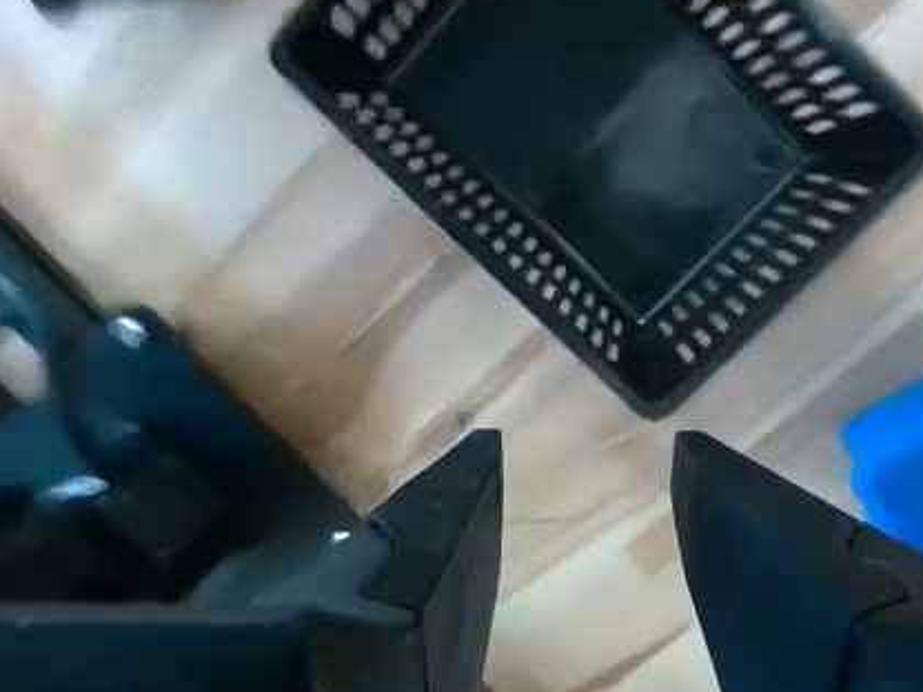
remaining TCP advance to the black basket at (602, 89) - 16.6 centimeters
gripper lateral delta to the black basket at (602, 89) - 1.2 centimeters to the right
